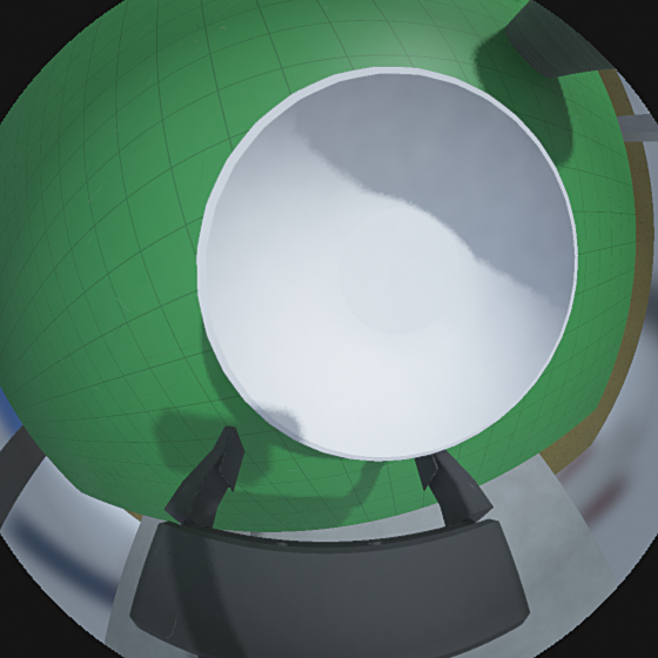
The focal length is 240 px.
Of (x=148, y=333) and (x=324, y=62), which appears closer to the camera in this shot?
(x=324, y=62)

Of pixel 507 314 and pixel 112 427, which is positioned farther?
pixel 112 427

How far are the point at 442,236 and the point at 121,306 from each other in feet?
0.60

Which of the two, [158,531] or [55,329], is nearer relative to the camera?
[158,531]

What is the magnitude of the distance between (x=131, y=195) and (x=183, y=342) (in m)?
0.09

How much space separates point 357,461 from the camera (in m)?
0.17

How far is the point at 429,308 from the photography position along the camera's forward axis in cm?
11.5

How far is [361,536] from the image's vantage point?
0.36 metres

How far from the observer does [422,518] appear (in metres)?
0.36

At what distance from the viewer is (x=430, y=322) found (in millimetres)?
119

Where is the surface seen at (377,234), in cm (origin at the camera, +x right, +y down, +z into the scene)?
(2.2, -4.2, 10.0)

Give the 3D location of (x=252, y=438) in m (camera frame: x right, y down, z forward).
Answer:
(-0.054, 0.077, 0.152)

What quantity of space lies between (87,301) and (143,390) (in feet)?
0.25

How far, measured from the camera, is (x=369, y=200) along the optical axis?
0.09 m

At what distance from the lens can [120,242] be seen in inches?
3.72

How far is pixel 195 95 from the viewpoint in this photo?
0.07 metres
